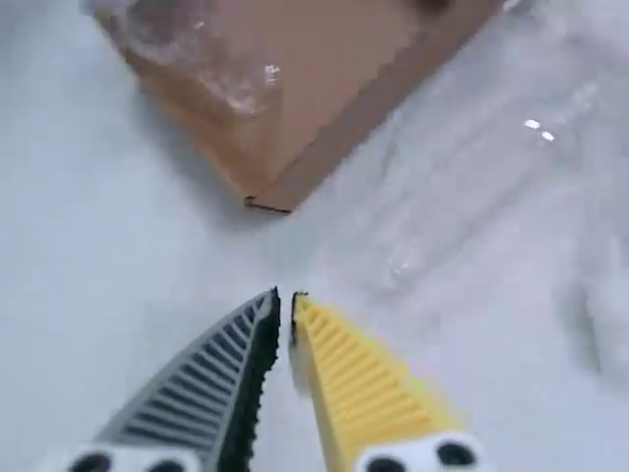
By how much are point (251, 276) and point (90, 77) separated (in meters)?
0.178

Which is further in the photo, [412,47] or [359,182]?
[359,182]

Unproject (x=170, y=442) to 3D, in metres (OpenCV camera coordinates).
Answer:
(-0.025, 0.036, 0.078)

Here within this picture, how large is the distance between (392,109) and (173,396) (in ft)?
0.597

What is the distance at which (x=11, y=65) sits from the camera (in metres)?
0.324

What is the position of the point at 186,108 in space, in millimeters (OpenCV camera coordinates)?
(-72, -72, 248)

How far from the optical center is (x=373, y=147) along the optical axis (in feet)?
0.764

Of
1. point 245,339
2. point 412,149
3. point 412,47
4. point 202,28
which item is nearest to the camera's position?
point 245,339

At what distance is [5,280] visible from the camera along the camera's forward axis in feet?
1.024

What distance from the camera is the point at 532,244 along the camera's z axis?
205 millimetres

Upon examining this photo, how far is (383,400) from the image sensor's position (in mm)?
91

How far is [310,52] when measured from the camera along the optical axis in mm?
244

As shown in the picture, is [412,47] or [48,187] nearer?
[412,47]

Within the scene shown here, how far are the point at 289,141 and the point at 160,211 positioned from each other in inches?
3.69

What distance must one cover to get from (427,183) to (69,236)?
232 millimetres

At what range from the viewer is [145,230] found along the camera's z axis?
0.908ft

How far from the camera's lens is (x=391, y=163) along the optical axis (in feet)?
0.753

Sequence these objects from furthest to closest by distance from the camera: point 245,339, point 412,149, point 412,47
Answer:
point 412,149 > point 412,47 > point 245,339

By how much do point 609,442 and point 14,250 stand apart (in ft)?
1.202

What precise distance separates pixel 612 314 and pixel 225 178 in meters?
0.182

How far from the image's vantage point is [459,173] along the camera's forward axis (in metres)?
0.218

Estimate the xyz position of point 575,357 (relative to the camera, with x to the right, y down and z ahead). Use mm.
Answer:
(115, 53, 196)
